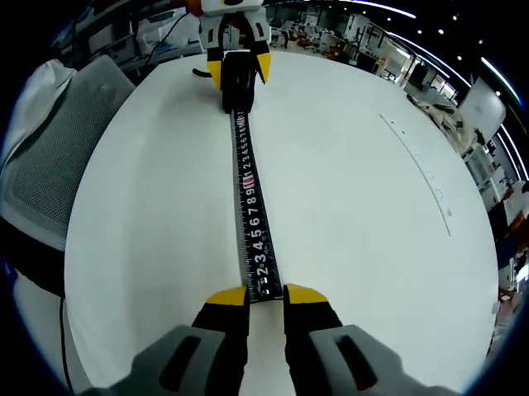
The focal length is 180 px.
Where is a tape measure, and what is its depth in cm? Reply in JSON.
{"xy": [263, 282], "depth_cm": 11.5}
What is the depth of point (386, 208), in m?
0.18
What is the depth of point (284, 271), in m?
0.14
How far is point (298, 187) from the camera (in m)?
0.18
